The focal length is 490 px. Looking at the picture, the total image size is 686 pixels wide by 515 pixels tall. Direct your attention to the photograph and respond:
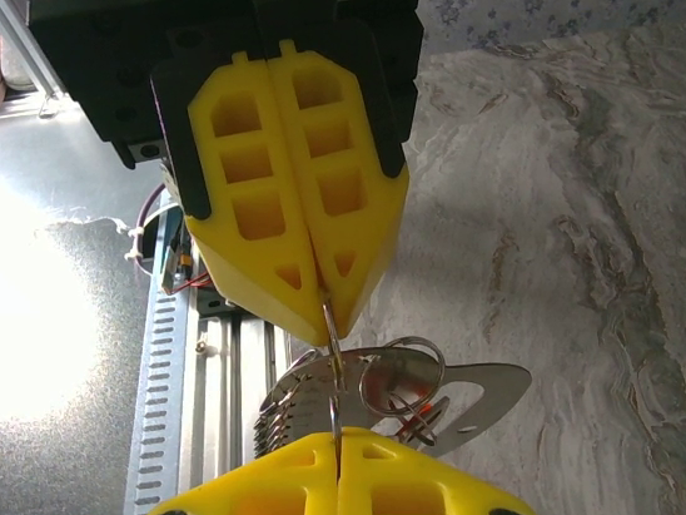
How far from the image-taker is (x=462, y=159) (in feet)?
1.755

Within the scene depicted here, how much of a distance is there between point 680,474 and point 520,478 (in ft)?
0.359

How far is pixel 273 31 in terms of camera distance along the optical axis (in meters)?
0.113

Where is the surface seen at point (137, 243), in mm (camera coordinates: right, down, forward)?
(-209, -14, 492)

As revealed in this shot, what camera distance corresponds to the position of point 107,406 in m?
0.397

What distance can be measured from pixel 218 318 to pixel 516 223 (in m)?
0.297

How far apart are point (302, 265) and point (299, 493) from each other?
47 millimetres

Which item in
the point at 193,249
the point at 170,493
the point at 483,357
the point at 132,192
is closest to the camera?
the point at 170,493

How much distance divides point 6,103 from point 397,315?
61.3 centimetres

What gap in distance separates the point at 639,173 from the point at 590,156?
50 mm

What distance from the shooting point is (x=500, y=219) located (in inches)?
19.01

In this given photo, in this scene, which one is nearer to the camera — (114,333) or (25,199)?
(114,333)

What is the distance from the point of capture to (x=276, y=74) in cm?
11.0

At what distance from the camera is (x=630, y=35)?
65.0cm

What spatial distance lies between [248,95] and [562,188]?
0.462 meters

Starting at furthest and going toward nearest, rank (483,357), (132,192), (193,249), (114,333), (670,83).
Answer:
(670,83)
(132,192)
(193,249)
(114,333)
(483,357)

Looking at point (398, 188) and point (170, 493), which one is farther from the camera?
point (170, 493)

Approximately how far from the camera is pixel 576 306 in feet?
1.381

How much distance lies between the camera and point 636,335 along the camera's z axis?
1.317 ft

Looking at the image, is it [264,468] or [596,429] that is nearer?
[264,468]

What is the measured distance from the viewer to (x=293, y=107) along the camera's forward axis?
10.9 cm

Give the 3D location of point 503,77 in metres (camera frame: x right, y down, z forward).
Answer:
(0.200, -0.224, 0.616)

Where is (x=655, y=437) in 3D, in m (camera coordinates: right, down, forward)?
(0.227, 0.131, 0.353)
